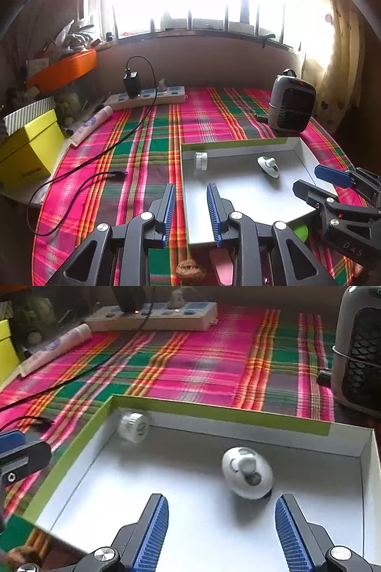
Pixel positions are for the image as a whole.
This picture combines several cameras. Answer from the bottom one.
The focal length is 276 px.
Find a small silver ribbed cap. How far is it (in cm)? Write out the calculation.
Location: (133, 426)
Edge pixels: (127, 441), (137, 411)
Apparent size = sqrt((137 - 127)^2 + (441 - 411)^2) = 32 px
True size ≈ 2.9 cm
Distance = focal length * true size / apparent size = 276 * 2.9 / 32 = 25.0 cm
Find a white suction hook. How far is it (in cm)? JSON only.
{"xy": [247, 472], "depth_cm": 19.5}
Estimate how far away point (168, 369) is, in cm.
34.1
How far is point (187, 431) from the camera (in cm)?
25.7
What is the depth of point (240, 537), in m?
0.182
